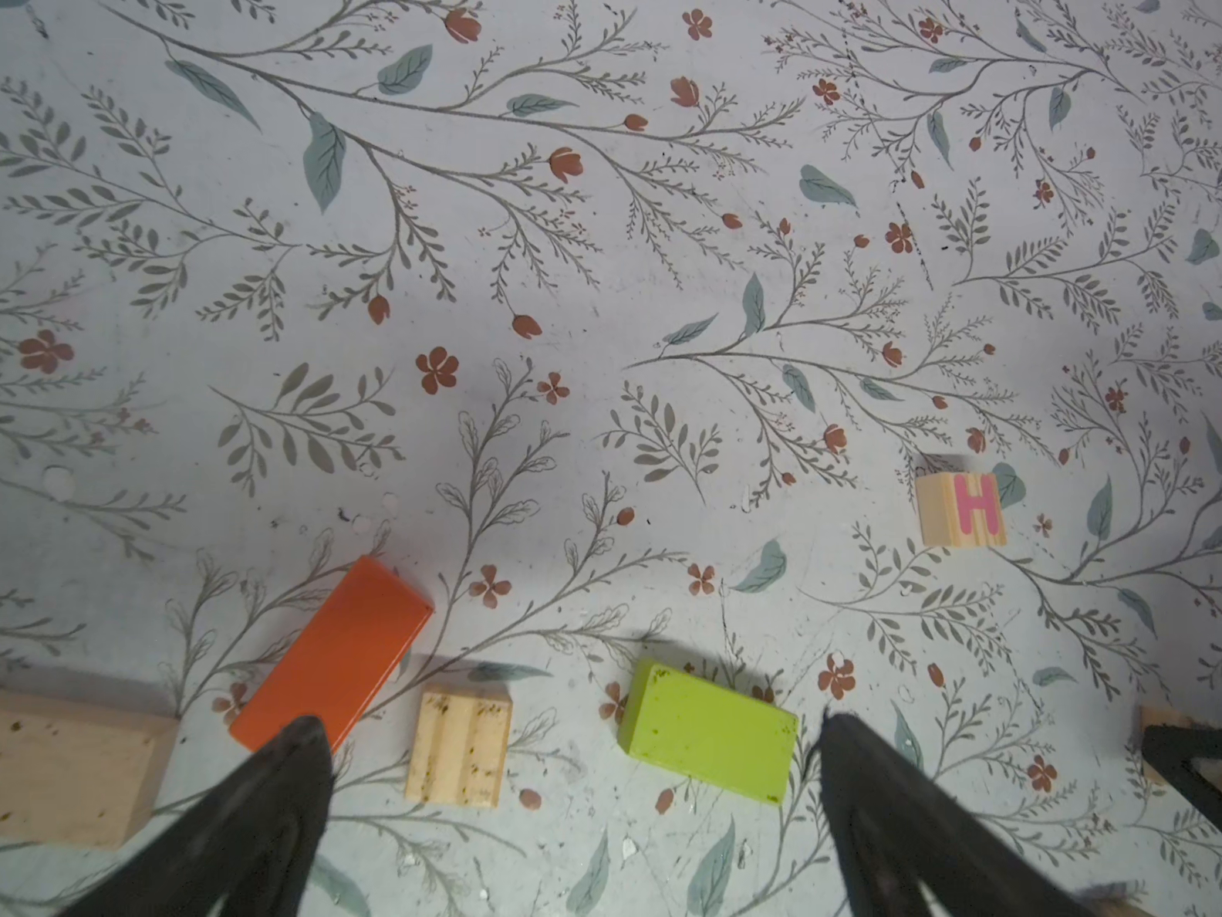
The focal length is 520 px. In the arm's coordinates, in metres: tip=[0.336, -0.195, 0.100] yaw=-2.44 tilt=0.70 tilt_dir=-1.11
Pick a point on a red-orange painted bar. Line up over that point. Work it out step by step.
Red-orange painted bar: at (336, 651)
Where the gripper would land: (523, 659)
Gap right in the image ≈ -0.060 m
Gap up in the image ≈ 0.006 m
Image right, in the arm's axes = (cos(yaw), sin(yaw)) = (cos(-2.44), sin(-2.44)) = (-0.764, -0.645)
Image up, in the arm's axes = (-sin(yaw), cos(yaw)) = (0.645, -0.764)
Move = gap right * image right + gap up * image up = -0.060 * (-0.764, -0.645) + 0.006 * (0.645, -0.764) = (0.050, 0.034) m
Goal = tip + move = (0.336, -0.195) + (0.050, 0.034) = (0.386, -0.161) m
Length of the move = sqrt(0.050^2 + 0.034^2) = 0.060 m
Already lined up (within 0.02 m)? 0.060 >= 0.02, so no
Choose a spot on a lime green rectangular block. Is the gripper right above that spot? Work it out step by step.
Lime green rectangular block: at (710, 742)
Where the gripper would land: (523, 659)
Gap right in the image ≈ 0.065 m
Gap up in the image ≈ -0.026 m
Image right, in the arm's axes = (cos(yaw), sin(yaw)) = (cos(-2.44), sin(-2.44)) = (-0.764, -0.645)
Image up, in the arm's axes = (-sin(yaw), cos(yaw)) = (0.645, -0.764)
Move = gap right * image right + gap up * image up = 0.065 * (-0.764, -0.645) + (-0.026) * (0.645, -0.764) = (-0.066, -0.022) m
Goal = tip + move = (0.336, -0.195) + (-0.066, -0.022) = (0.270, -0.217) m
Length of the move = sqrt((-0.066)^2 + (-0.022)^2) = 0.070 m
Lined up (within 0.02 m)? 0.070 >= 0.02, so no
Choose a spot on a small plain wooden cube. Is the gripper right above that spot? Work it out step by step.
Small plain wooden cube: at (458, 748)
Where the gripper would land: (523, 659)
Gap right in the image ≈ -0.022 m
Gap up in the image ≈ -0.022 m
Image right, in the arm's axes = (cos(yaw), sin(yaw)) = (cos(-2.44), sin(-2.44)) = (-0.764, -0.645)
Image up, in the arm's axes = (-sin(yaw), cos(yaw)) = (0.645, -0.764)
Move = gap right * image right + gap up * image up = -0.022 * (-0.764, -0.645) + (-0.022) * (0.645, -0.764) = (0.003, 0.031) m
Goal = tip + move = (0.336, -0.195) + (0.003, 0.031) = (0.339, -0.164) m
Length of the move = sqrt(0.003^2 + 0.031^2) = 0.031 m
Lined up (within 0.02 m)? 0.031 >= 0.02, so no
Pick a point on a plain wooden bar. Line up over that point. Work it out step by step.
Plain wooden bar: at (28, 765)
Where the gripper would land: (523, 659)
Gap right in the image ≈ -0.137 m
Gap up in the image ≈ -0.019 m
Image right, in the arm's axes = (cos(yaw), sin(yaw)) = (cos(-2.44), sin(-2.44)) = (-0.764, -0.645)
Image up, in the arm's axes = (-sin(yaw), cos(yaw)) = (0.645, -0.764)
Move = gap right * image right + gap up * image up = -0.137 * (-0.764, -0.645) + (-0.019) * (0.645, -0.764) = (0.092, 0.103) m
Goal = tip + move = (0.336, -0.195) + (0.092, 0.103) = (0.428, -0.092) m
Length of the move = sqrt(0.092^2 + 0.103^2) = 0.138 m
Already lined up (within 0.02 m)? 0.138 >= 0.02, so no
